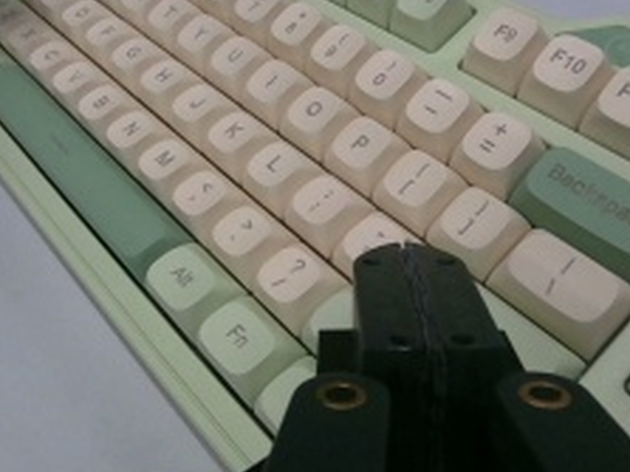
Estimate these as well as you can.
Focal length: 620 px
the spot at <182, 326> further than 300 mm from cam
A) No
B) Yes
A) No
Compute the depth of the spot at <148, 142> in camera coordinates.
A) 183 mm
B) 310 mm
A) 183 mm
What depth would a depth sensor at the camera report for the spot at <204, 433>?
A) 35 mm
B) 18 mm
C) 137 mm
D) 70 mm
C) 137 mm
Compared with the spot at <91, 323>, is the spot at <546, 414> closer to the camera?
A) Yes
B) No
A) Yes
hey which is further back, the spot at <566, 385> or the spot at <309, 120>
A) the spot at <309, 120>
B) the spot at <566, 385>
A) the spot at <309, 120>
